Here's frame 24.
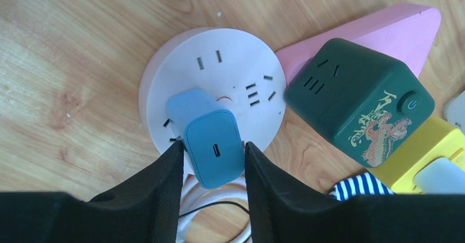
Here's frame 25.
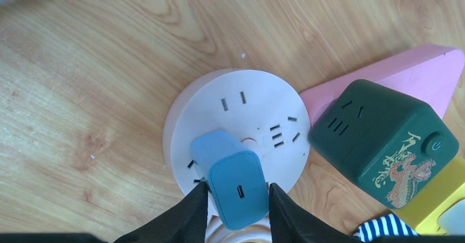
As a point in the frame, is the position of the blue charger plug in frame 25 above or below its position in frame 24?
below
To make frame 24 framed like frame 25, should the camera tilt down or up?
up
